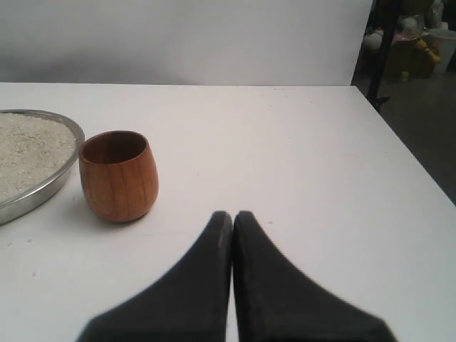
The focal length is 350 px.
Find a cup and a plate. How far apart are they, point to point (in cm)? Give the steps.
Cup: pixel (117, 175), depth ≈ 32.5 cm
Plate: pixel (39, 196), depth ≈ 36.4 cm
Offset across the image ≈ 9.5 cm
Depth offset = 36.4 − 32.5 = 3.9 cm
Total distance = √(offset across the image² + depth offset²) = √(9.5² + 3.9²) = 10.3 cm
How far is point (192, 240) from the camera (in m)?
0.36
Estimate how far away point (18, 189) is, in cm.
37.4
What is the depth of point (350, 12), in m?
0.64
